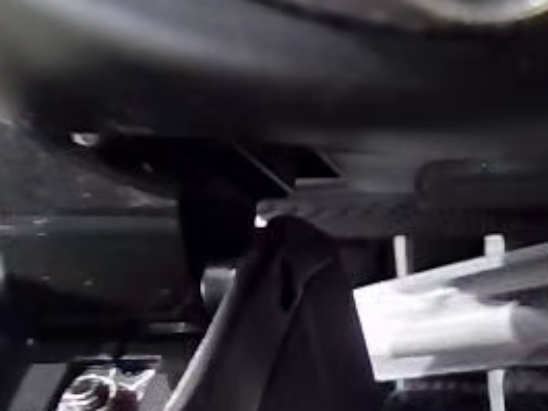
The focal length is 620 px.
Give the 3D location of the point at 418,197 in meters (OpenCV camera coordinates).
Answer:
(0.017, -0.001, 0.076)

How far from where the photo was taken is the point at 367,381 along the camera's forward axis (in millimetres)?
94

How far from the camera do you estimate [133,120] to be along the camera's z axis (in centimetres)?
6.2

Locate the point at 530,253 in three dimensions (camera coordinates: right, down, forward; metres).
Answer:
(0.042, 0.007, 0.098)

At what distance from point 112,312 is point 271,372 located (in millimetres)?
19

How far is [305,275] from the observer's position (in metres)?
0.077

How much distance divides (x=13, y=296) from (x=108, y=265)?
12 millimetres

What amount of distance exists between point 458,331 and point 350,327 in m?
0.025

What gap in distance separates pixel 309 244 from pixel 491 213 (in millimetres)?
25

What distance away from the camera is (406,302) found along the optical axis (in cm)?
10.9

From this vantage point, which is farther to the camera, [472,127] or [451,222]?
[451,222]

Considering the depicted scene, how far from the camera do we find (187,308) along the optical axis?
0.072 m

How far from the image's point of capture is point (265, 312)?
70 millimetres

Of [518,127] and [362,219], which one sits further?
[362,219]

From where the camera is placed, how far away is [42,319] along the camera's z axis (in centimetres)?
7.7

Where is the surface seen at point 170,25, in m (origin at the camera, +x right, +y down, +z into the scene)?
(-0.007, -0.013, 0.053)

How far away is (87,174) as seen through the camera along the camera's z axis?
0.072 meters

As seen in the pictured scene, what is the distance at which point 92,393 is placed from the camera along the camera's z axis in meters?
0.068

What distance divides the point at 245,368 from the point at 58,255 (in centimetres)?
2.3
